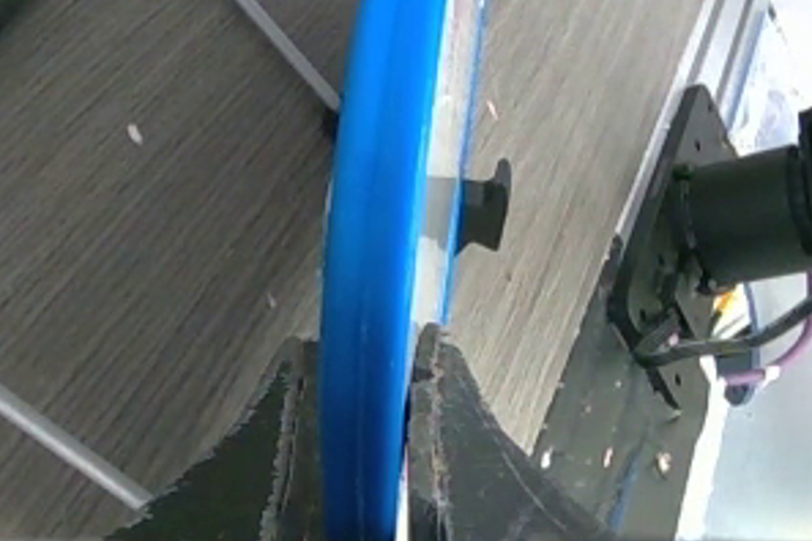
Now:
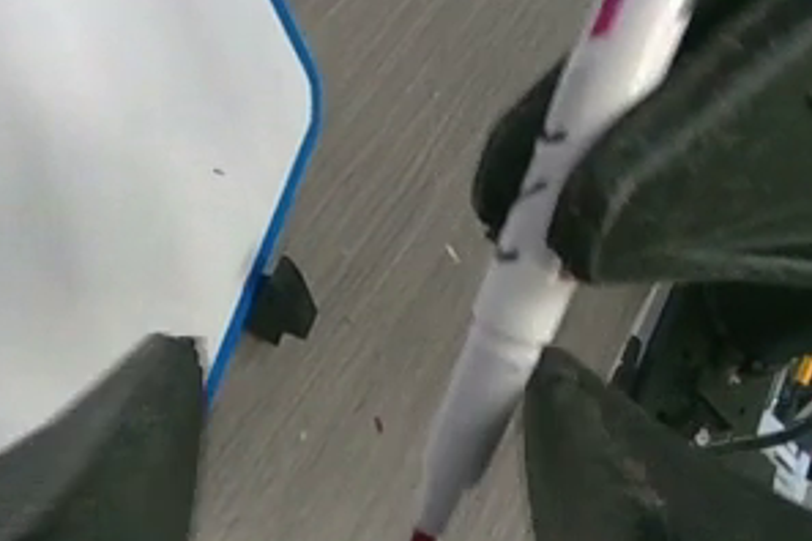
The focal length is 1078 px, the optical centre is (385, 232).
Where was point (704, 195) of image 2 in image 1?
moved
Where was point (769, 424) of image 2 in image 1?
[707, 346]
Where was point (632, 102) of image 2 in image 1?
out of view
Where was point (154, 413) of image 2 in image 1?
on the gripper
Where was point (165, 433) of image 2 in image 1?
on the gripper
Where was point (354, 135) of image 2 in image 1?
out of view
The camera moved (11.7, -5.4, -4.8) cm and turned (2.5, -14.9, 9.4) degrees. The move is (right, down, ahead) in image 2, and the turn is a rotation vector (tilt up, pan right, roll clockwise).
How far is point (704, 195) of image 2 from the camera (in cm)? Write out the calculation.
In image 1: it moved, so can't triangulate
Depth by eye ≈ 12.4 cm
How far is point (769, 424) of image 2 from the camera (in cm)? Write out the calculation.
In image 1: (707, 346)
Lens distortion: small
Corrected for the turn = (707, 346) rotated by (-2.5, 14.9, -9.4) degrees = (1069, 325)
Shift in x = 1069 - 769 = 300 px
Pixels from centre = 1069 - 385 = 684 px
Depth = (focal length · move right - pixels from centre · move ahead) / shift = (1078 · 11.7 - 684 · (-4.8)) / 300 = (12612.6 - (-3283.2)) / 300 = 15895.8 / 300 = 53.0 cm
